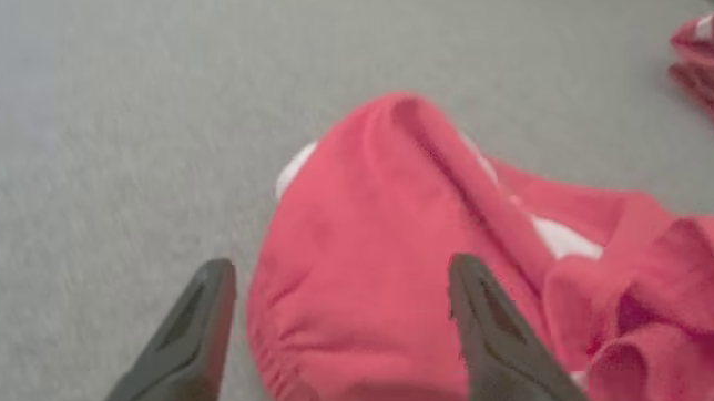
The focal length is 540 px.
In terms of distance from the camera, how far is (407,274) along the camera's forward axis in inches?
5.26

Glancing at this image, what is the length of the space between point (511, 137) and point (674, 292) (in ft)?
0.48

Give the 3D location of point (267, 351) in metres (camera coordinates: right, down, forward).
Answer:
(-0.023, 0.039, 0.137)

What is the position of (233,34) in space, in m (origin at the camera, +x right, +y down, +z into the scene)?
(-0.062, -0.083, 0.274)

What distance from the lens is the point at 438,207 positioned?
0.482ft

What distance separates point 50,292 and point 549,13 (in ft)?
1.20

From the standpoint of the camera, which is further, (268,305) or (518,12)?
(518,12)

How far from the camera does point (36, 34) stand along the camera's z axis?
0.24 m

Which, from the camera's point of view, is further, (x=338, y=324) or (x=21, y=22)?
(x=21, y=22)

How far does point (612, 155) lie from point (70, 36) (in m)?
0.27

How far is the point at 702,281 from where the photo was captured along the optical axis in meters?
0.13

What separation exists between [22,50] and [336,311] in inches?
7.76

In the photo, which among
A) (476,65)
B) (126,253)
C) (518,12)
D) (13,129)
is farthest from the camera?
(518,12)

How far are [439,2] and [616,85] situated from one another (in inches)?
4.81

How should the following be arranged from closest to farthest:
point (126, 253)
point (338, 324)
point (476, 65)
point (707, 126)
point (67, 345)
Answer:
point (338, 324), point (67, 345), point (126, 253), point (476, 65), point (707, 126)

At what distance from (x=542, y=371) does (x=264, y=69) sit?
214 mm

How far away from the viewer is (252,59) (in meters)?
0.26

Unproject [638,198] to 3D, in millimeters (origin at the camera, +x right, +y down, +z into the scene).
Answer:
(113, -1, 221)

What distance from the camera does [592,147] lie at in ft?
0.92

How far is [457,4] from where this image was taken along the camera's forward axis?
0.36 metres

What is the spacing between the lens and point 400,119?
0.523 feet

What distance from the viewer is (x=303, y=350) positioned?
12.7cm

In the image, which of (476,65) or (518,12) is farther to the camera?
(518,12)
